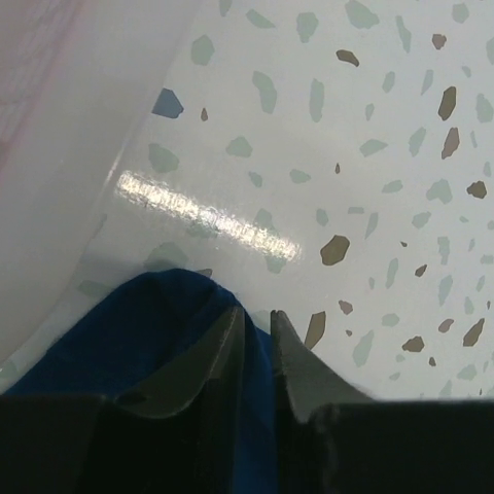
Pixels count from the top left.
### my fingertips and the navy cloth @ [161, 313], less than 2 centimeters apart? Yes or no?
No.

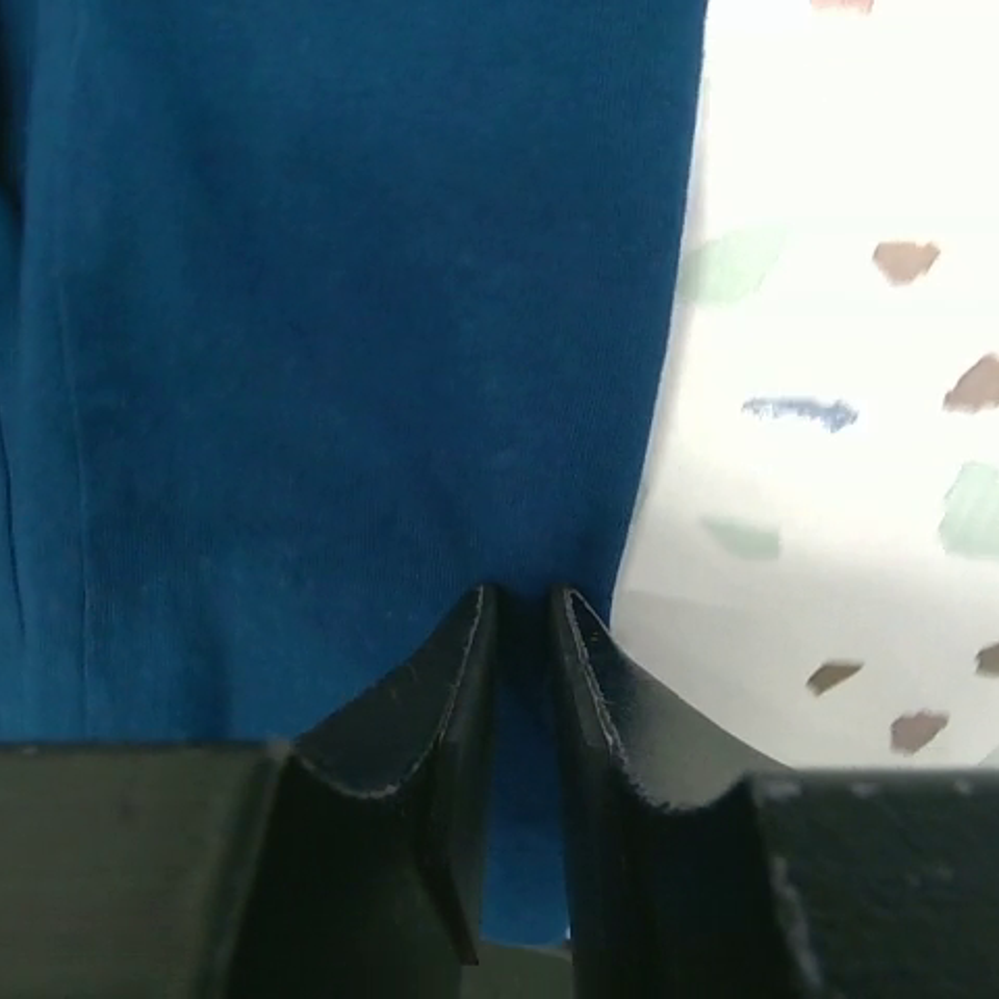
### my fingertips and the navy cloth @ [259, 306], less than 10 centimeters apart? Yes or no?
Yes.

